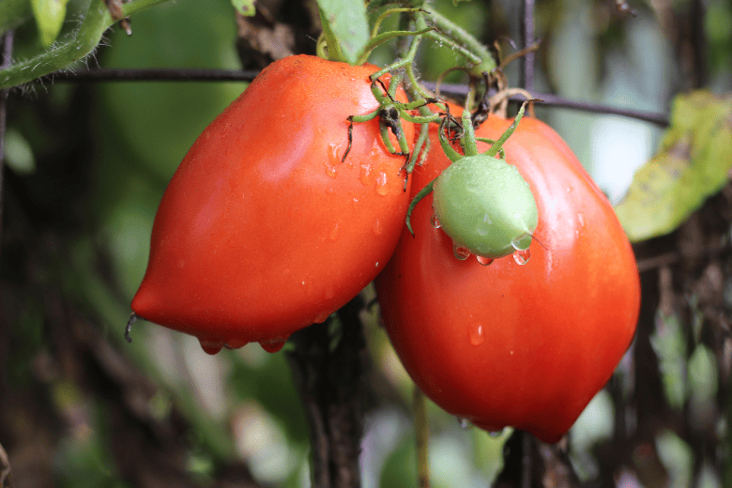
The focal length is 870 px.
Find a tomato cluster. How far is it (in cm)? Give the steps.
Pixel: (346, 229)
Edges: (174, 176), (635, 319)
Size in pixels = √((635 − 174)² + (319 − 176)²) = 483 px
Physical size ≈ 11.7 cm
Depth = focal length × physical size ÷ size in pixels = 870 × 11.7 ÷ 483 = 21.1 cm
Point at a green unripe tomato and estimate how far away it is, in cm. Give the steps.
Pixel: (485, 205)
Edges: (446, 169), (527, 246)
Size in pixels = √((527 − 446)² + (246 − 169)²) = 112 px
Physical size ≈ 2.5 cm
Depth = focal length × physical size ÷ size in pixels = 870 × 2.5 ÷ 112 = 19.4 cm
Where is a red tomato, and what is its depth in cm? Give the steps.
Pixel: (511, 303)
Edges: (478, 424), (562, 143)
Size in pixels = √((562 − 478)² + (424 − 143)²) = 293 px
Physical size ≈ 7.5 cm
Depth = focal length × physical size ÷ size in pixels = 870 × 7.5 ÷ 293 = 22.3 cm
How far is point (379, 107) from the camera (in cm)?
20.7
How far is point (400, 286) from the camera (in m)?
0.225
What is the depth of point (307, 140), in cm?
20.4
